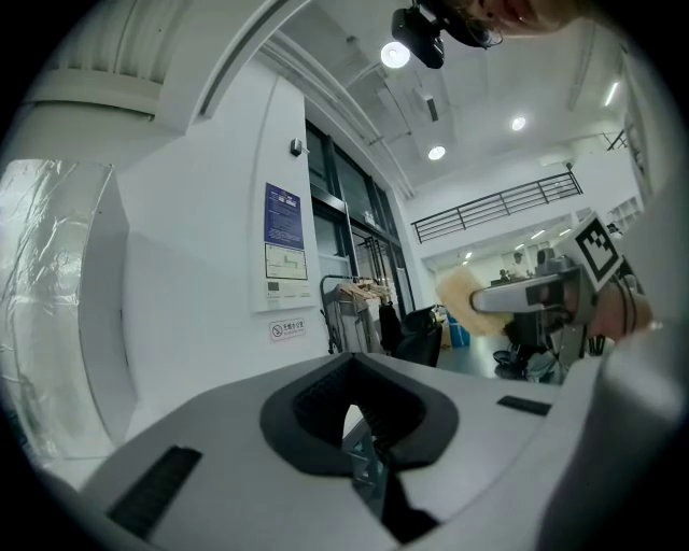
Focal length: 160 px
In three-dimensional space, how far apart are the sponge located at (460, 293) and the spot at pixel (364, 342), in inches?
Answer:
46.3 in
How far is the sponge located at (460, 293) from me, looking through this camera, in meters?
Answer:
0.172 m
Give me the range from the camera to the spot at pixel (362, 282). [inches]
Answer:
63.3 in
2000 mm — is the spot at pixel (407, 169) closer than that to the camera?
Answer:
no
